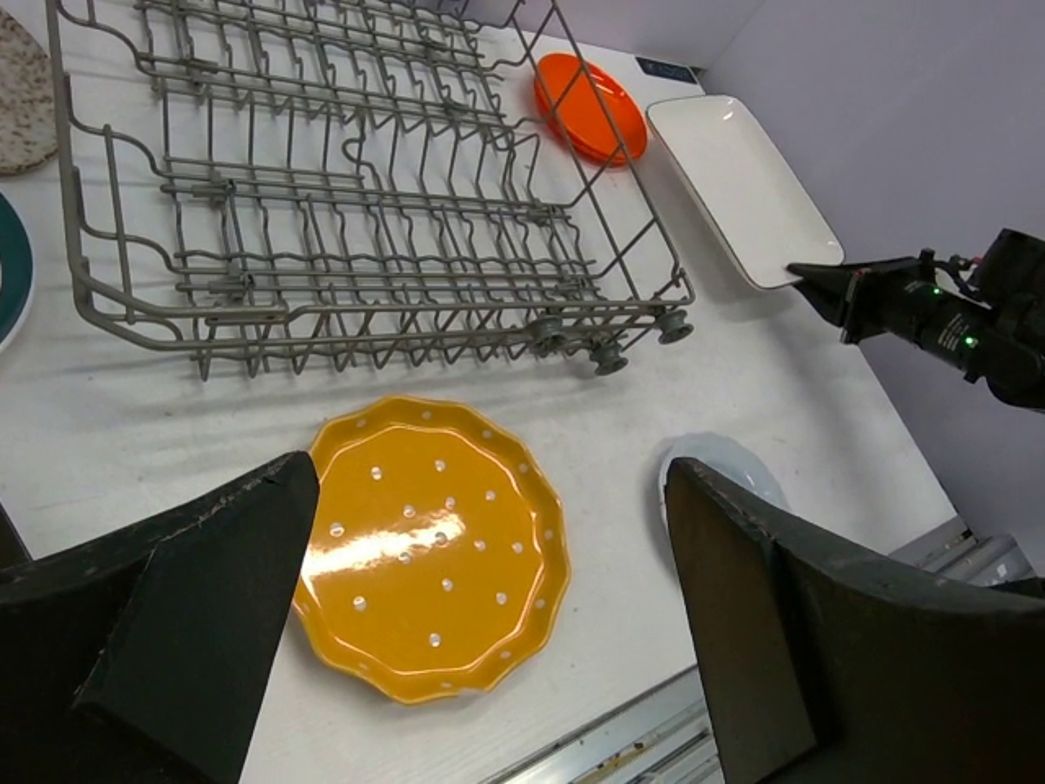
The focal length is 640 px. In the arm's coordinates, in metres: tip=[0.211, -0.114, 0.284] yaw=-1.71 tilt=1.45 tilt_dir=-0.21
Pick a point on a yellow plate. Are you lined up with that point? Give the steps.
Yellow plate: at (433, 580)
Spot straight below the gripper: (278, 652)
Gap right in the picture ≈ 0.087 m
Gap up in the picture ≈ 0.051 m
Picture right, in the arm's axes = (cos(yaw), sin(yaw)) = (cos(-1.71), sin(-1.71)) = (-0.139, -0.990)
Picture up, in the arm's axes = (-sin(yaw), cos(yaw)) = (0.990, -0.139)
Move = gap right · picture right + gap up · picture up = 0.087 · (-0.139, -0.990) + 0.051 · (0.990, -0.139) = (0.038, -0.093) m
Target = tip + move = (0.211, -0.114) + (0.038, -0.093) = (0.249, -0.207) m
Length of the move = √(0.038² + (-0.093)²) = 0.100 m
Lined up (within 0.02 m)? 0.100 ≥ 0.02, so no
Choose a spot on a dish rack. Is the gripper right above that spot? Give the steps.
Dish rack: at (332, 180)
Spot straight below the gripper: (278, 652)
Gap right in the picture ≈ -0.026 m, after correcting for the viewing angle (in raw pixels, the point is right of the landing spot)
Gap up in the picture ≈ 0.361 m
Picture right, in the arm's axes = (cos(yaw), sin(yaw)) = (cos(-1.71), sin(-1.71)) = (-0.139, -0.990)
Picture up, in the arm's axes = (-sin(yaw), cos(yaw)) = (0.990, -0.139)
Move = gap right · picture right + gap up · picture up = -0.026 · (-0.139, -0.990) + 0.361 · (0.990, -0.139) = (0.361, -0.024) m
Target = tip + move = (0.211, -0.114) + (0.361, -0.024) = (0.572, -0.138) m
Length of the move = √(0.361² + (-0.024)²) = 0.362 m
Lined up (within 0.02 m)? 0.362 ≥ 0.02, so no
